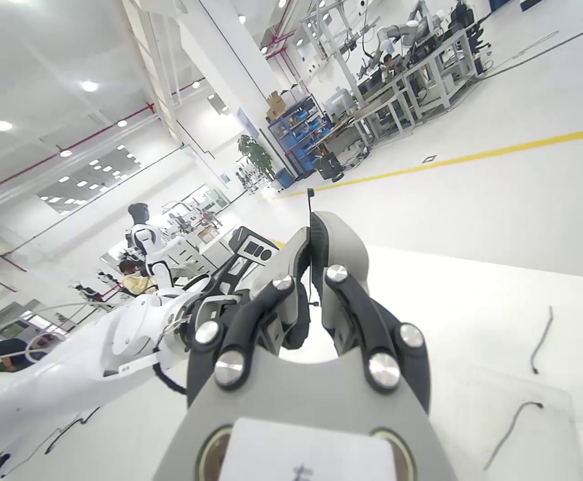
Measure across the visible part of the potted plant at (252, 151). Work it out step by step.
Real size: about 113.0 cm
Edges: (239, 138), (272, 169)
Size in pixels = sqrt((272 - 239)^2 + (169 - 138)^2) = 45 px
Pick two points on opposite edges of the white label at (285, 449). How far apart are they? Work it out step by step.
Real size: about 3.5 cm
Edges: (227, 449), (391, 449)
Size in pixels = 391 - 227 = 164 px
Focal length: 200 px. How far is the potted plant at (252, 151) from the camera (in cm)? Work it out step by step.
Distance = focal length * real size / size in pixels = 200 * 113.0 / 45 = 502.2 cm
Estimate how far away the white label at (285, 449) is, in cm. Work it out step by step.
Distance = focal length * real size / size in pixels = 200 * 3.5 / 164 = 4.3 cm
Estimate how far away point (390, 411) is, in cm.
5.1
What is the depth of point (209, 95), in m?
5.722
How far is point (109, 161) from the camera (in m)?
5.442
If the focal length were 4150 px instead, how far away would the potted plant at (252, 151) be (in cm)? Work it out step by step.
Distance = focal length * real size / size in pixels = 4150 * 113.0 / 45 = 10421.1 cm
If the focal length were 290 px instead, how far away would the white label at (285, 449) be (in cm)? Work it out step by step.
Distance = focal length * real size / size in pixels = 290 * 3.5 / 164 = 6.2 cm
